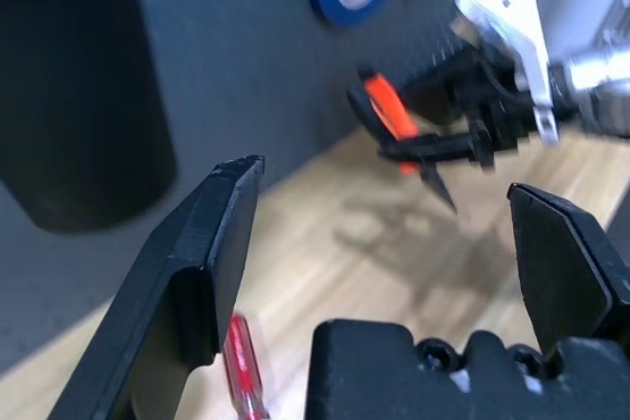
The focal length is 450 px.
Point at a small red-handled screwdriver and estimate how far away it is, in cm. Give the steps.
Position in the image: (238, 353)
Edges: (227, 376), (258, 370)
Size in pixels = sqrt((258 - 227)**2 + (376 - 370)**2) = 32 px
True size ~ 2.4 cm
Distance = focal length * true size / size in pixels = 450 * 2.4 / 32 = 33.8 cm
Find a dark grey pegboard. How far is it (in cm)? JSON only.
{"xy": [253, 73], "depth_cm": 34.6}
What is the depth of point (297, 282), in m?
0.408
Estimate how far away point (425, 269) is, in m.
0.418
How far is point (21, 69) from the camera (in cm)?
13.1
